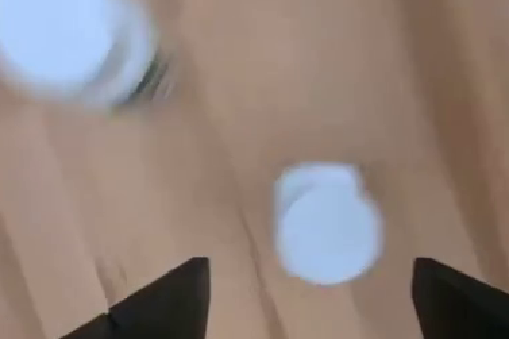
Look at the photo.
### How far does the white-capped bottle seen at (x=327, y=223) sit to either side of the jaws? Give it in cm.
right by 0.9

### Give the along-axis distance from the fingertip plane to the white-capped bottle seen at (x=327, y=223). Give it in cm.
5.8

